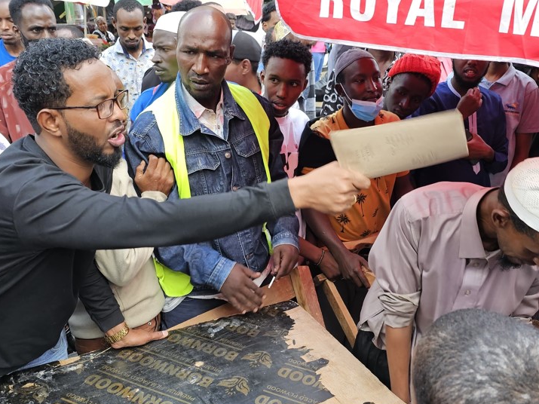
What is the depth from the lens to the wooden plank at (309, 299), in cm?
250.0
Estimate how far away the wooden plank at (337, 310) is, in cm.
274.8
